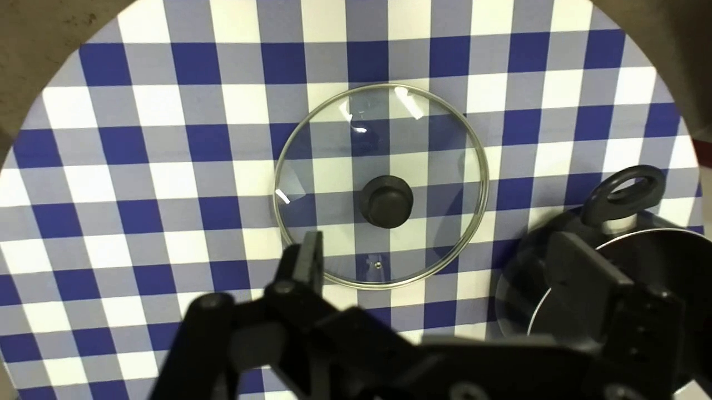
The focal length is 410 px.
**what is distance of the pot located at (662, 250) to the camera
In centimetres, please.**
48.0

**Tell me if pixel (290, 34) is nearer to the camera than 30 centimeters. Write 1 for yes and 0 for no.**
0

**What depth would a depth sensor at the camera report for pixel (117, 18) (centimetres)?**
40.5

